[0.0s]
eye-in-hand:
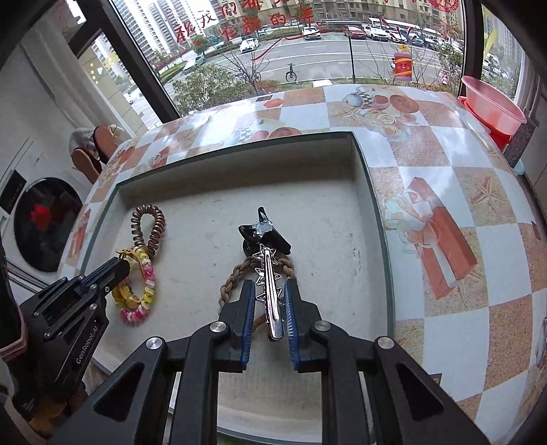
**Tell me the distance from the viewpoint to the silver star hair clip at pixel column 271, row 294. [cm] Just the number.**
12.1

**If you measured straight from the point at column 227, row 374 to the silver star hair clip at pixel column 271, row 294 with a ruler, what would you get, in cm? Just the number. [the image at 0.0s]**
6.7

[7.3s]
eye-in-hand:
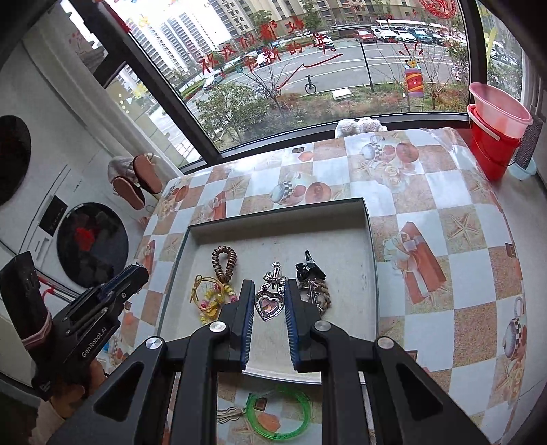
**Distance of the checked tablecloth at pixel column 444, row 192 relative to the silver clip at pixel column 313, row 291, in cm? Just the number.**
23.3

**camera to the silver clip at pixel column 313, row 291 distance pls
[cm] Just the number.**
22.8

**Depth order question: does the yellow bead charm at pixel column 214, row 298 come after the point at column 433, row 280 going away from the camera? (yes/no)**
yes

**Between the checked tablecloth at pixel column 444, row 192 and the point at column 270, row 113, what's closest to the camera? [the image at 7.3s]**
checked tablecloth at pixel column 444, row 192

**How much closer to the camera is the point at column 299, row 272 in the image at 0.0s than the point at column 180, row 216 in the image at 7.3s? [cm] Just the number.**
30.9

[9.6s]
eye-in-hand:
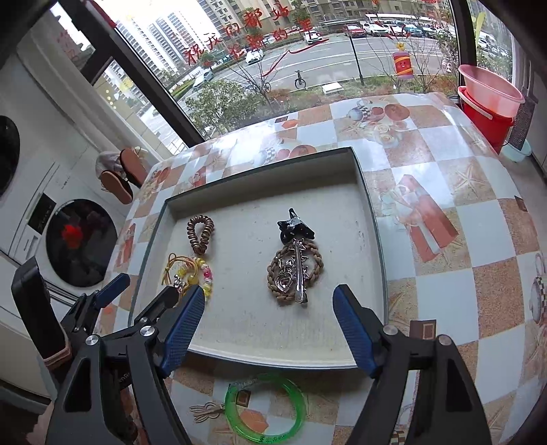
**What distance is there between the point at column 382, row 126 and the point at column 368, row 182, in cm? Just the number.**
11.5

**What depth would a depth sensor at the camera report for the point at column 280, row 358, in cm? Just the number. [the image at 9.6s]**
16.3

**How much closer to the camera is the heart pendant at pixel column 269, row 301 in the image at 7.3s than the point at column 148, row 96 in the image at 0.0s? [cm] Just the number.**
70.7

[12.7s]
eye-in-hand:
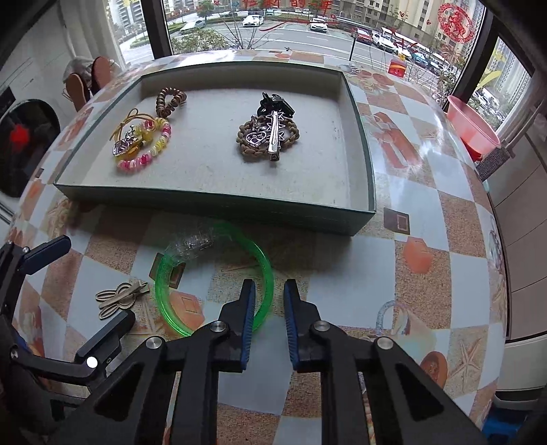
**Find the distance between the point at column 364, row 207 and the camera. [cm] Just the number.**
12.4

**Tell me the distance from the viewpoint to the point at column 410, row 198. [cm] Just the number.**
15.4

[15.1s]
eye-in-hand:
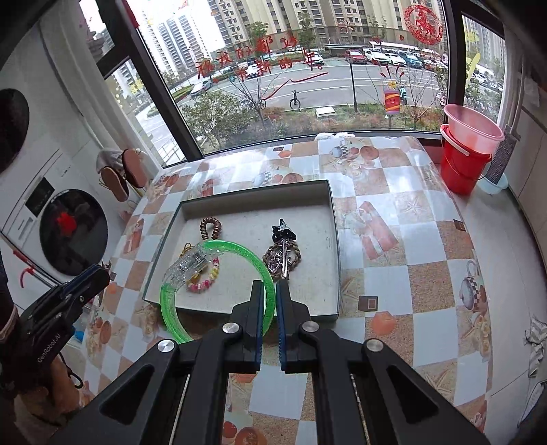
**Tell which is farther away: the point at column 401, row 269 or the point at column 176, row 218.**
point at column 176, row 218

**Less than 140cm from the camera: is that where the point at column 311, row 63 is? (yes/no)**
yes

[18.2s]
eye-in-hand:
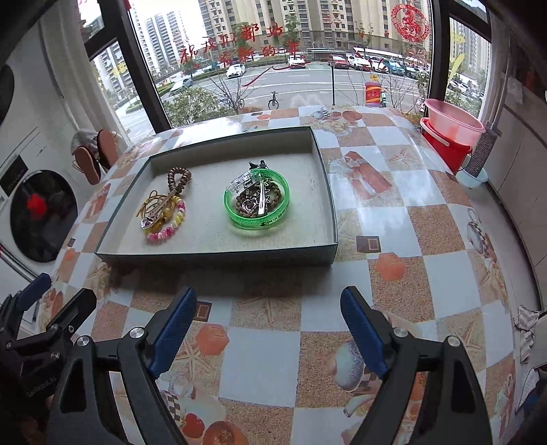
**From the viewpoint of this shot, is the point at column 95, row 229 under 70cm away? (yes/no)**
yes

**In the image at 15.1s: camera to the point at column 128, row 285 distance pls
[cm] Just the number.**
35.6

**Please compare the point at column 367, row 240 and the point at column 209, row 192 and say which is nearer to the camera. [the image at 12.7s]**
point at column 209, row 192

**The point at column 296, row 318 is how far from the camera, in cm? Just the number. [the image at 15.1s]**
8.6

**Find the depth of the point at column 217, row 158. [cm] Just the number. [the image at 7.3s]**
130.8

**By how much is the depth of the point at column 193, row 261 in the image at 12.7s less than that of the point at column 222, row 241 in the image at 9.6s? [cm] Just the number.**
12.3

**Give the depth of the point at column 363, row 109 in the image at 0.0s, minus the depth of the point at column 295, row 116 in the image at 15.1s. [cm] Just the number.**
-86.4

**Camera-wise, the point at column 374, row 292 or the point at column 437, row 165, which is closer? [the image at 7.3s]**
point at column 374, row 292

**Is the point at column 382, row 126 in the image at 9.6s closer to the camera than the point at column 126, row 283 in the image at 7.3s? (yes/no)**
no

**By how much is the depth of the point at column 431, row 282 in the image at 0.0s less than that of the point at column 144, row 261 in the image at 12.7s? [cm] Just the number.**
2.6

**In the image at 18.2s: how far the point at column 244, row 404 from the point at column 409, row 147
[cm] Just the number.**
39.6

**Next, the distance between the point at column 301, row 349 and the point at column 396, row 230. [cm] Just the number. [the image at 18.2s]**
15.1

